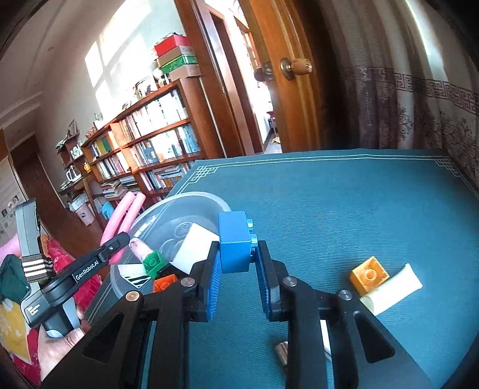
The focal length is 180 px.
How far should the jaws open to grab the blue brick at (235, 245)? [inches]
0.7 inches
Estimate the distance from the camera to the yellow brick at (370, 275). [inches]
5.4 inches
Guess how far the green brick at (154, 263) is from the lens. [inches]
9.2 inches
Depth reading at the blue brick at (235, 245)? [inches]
4.2 inches
